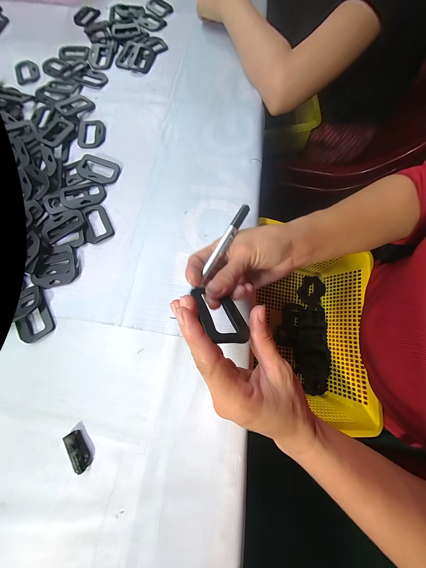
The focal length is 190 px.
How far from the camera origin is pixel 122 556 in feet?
0.58

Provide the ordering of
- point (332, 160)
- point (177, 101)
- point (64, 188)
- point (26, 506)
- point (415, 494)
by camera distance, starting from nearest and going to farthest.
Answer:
point (415, 494) < point (26, 506) < point (64, 188) < point (177, 101) < point (332, 160)

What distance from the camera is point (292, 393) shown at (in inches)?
5.72

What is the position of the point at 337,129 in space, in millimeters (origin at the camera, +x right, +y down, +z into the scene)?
(348, -434, 540)

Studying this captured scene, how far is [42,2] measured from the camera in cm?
43.1

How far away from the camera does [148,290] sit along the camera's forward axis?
0.26 metres

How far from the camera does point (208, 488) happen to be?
192 millimetres

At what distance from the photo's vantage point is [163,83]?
361mm

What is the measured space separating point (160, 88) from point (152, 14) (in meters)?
0.23

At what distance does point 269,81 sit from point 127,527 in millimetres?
611

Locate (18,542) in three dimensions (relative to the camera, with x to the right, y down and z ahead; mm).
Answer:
(-189, 251, 187)

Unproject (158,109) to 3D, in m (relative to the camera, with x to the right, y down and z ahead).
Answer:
(-0.099, -0.319, 0.351)

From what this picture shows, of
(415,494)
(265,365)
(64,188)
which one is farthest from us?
(64,188)

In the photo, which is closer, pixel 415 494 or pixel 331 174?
pixel 415 494

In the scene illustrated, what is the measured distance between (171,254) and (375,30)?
0.46 metres

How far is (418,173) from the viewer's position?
0.23 m

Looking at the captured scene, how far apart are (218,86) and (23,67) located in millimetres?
388

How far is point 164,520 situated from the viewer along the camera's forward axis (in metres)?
0.18

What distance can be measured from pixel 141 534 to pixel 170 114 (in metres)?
0.56

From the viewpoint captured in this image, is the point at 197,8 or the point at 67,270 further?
the point at 197,8

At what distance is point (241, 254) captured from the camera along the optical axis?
0.578 feet

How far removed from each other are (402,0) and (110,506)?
928mm

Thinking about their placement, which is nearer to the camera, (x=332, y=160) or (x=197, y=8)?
(x=197, y=8)
